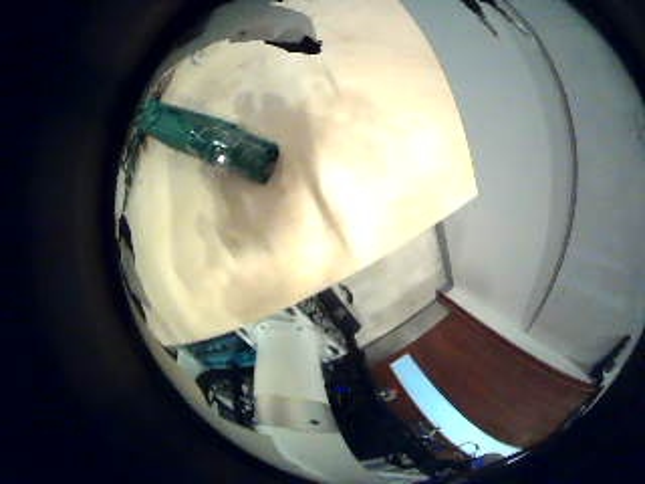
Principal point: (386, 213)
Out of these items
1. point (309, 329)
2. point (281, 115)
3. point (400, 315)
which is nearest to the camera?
point (281, 115)

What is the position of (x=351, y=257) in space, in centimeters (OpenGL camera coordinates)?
(-3.7, -4.6, -15.3)

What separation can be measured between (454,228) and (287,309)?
40.35 inches

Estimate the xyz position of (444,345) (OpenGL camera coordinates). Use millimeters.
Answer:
(462, -1072, -919)

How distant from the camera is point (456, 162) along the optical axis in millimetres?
195

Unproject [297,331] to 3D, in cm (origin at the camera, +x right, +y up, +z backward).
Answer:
(-12.9, -17.0, -16.0)

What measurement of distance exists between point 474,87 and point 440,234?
998mm

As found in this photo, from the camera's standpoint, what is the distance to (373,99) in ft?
0.436

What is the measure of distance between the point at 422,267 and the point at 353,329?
0.768 m

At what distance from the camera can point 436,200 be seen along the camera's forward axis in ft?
0.620

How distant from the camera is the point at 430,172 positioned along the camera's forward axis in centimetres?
17.8

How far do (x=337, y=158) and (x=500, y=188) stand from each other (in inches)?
28.14

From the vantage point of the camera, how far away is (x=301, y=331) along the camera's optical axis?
16.4 centimetres

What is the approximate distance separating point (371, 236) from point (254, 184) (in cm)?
12.3

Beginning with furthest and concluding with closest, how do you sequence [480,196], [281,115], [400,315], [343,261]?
[400,315], [480,196], [343,261], [281,115]

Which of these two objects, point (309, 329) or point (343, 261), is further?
point (309, 329)

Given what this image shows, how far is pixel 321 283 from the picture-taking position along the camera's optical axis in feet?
0.467

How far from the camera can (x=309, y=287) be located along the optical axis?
137 mm

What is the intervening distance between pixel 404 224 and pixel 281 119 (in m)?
0.165

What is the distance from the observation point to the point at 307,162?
12.0cm

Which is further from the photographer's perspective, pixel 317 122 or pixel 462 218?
pixel 462 218

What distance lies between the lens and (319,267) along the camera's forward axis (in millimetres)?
139

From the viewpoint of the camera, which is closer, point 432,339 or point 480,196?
point 480,196
